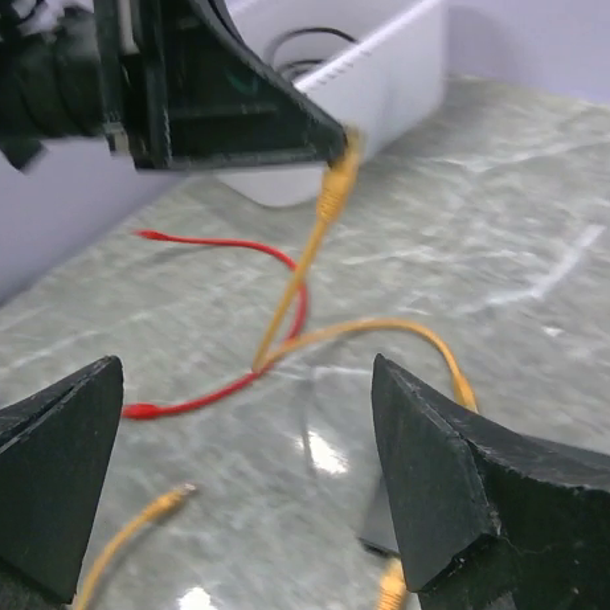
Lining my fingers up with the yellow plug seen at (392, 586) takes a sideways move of eight centimetres to the right.
